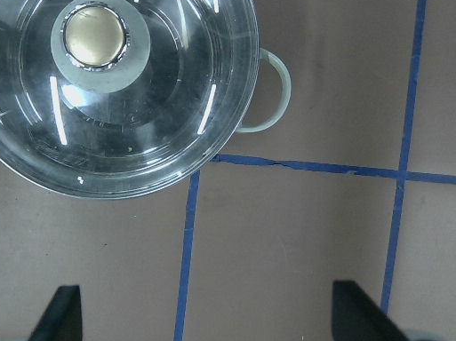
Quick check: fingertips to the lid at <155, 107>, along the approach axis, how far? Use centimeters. 26.0
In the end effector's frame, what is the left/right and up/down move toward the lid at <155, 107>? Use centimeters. left 3.1 and up 6.4
